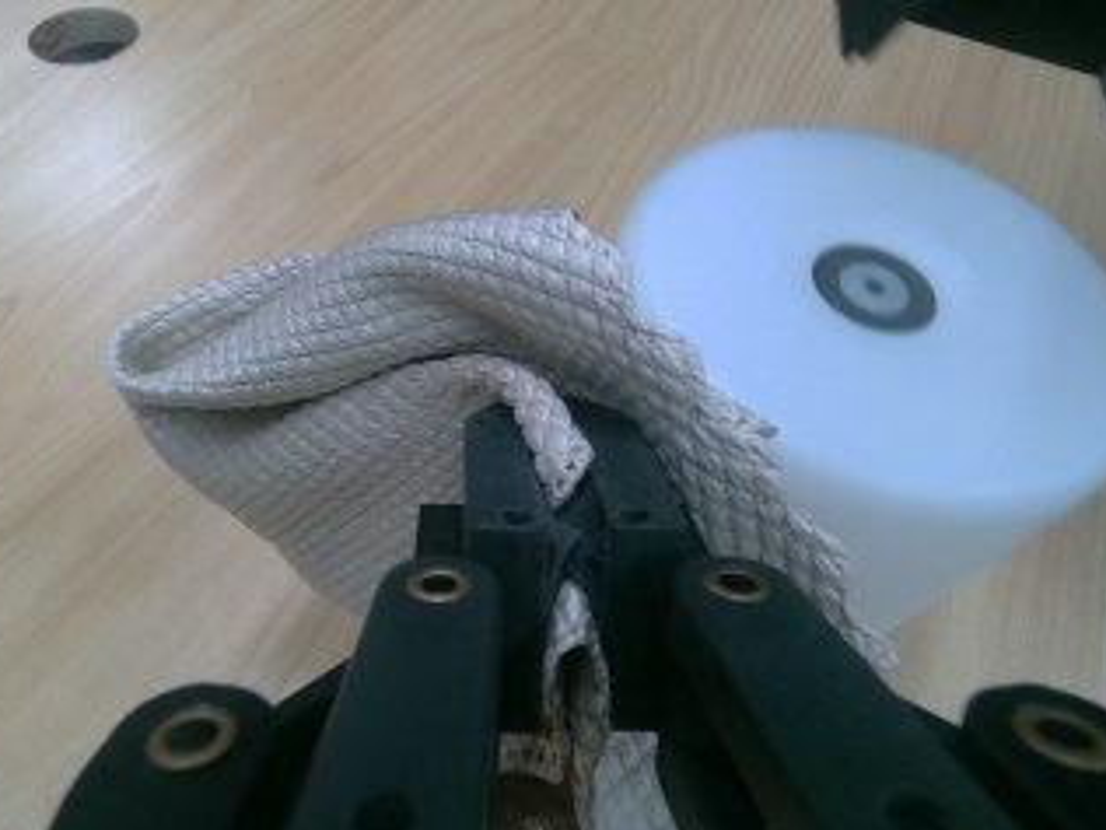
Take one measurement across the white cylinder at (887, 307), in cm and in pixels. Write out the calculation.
Real span: about 7.8 cm
Opposite edges: (761, 130), (1042, 523)
Apparent span = sqrt((1042 - 761)^2 + (523 - 130)^2) = 483 px
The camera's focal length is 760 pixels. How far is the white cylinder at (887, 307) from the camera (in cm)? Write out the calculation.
Distance from the camera = focal length * real span / apparent span = 760 * 7.8 / 483 = 12.3 cm
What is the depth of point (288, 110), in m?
0.333
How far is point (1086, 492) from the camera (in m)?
0.104
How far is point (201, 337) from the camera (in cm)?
12.0
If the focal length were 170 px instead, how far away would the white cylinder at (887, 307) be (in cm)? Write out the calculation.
Distance from the camera = focal length * real span / apparent span = 170 * 7.8 / 483 = 2.7 cm
